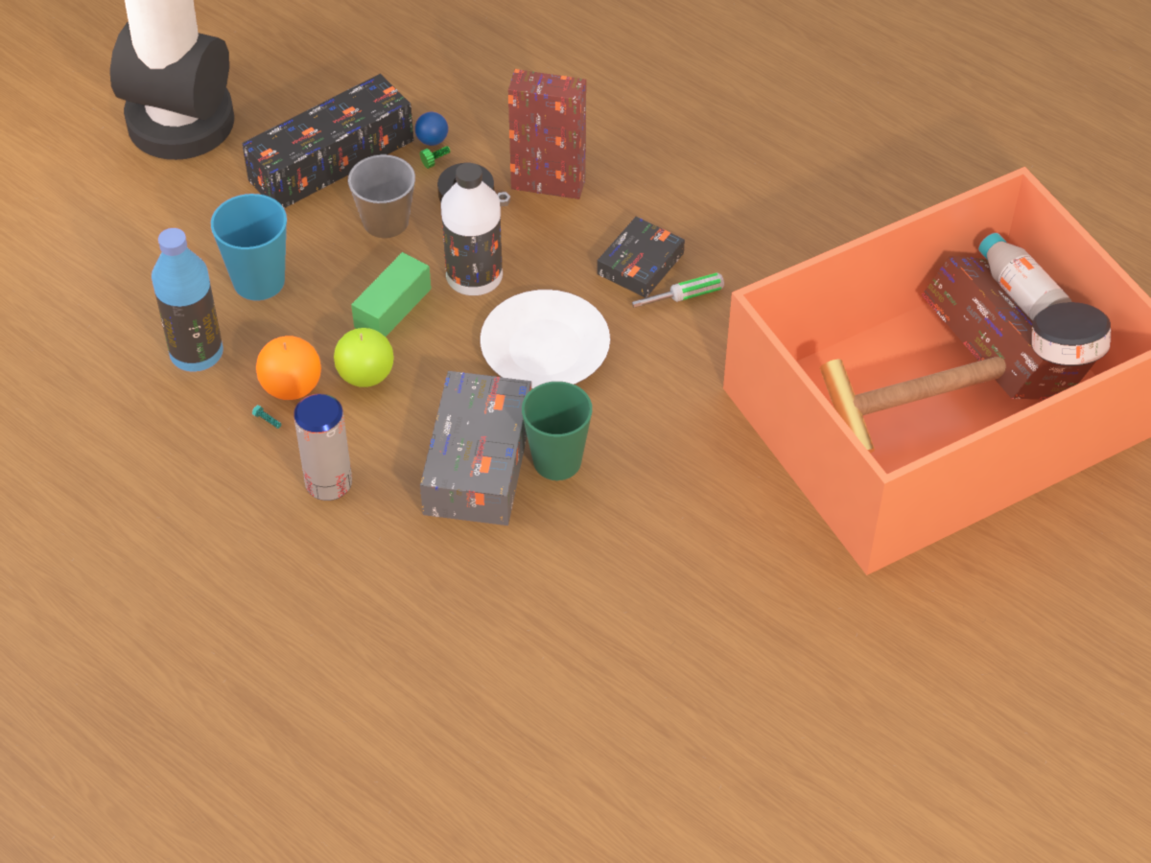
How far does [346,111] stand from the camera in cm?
269.5

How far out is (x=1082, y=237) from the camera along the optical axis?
95.70 inches

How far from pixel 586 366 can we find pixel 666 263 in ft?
0.600

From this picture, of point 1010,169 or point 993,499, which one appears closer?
point 993,499

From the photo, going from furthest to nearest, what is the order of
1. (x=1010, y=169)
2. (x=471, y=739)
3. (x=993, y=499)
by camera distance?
(x=1010, y=169) > (x=993, y=499) > (x=471, y=739)

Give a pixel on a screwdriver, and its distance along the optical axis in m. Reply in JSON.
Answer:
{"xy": [687, 290], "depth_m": 2.579}

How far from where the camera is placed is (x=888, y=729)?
223.6 cm

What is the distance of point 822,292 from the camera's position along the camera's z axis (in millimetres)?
2455

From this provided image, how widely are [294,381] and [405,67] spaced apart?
58.3cm

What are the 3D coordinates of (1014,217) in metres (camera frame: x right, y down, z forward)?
(0.520, -0.254, 2.544)

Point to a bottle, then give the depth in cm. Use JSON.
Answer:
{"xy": [1021, 276], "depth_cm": 245.7}

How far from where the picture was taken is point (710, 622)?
7.596 ft

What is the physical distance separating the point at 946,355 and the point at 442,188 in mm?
657

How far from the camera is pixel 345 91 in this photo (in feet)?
8.916

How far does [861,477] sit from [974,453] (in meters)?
0.123

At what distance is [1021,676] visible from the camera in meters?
2.275

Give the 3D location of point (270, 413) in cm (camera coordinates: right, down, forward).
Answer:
(-35.3, -2.1, 248.8)

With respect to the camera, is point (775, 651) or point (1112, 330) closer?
point (775, 651)

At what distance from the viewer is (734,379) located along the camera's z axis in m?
2.471
